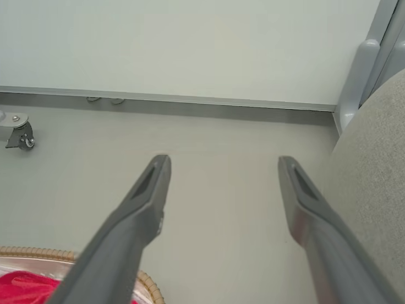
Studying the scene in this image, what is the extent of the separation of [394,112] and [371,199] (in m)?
0.09

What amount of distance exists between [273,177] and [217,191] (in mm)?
124

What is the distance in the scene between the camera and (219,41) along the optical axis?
53.9 centimetres

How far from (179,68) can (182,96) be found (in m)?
0.08

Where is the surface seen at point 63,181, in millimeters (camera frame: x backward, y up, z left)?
(-592, -63, 297)

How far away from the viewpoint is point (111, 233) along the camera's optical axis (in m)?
0.08

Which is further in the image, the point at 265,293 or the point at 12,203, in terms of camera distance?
the point at 12,203

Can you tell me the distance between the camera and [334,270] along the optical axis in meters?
0.06

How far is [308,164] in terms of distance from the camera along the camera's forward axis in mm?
587

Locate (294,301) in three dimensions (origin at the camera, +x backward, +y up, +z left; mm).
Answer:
(-413, -226, -140)

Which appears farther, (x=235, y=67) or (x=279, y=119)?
(x=279, y=119)

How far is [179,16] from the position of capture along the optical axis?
1.681 feet

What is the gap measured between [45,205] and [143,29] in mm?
404

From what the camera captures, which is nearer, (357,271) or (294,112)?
(357,271)

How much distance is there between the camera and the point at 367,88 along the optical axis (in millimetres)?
557

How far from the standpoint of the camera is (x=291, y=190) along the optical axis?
0.09 m

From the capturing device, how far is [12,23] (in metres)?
0.57
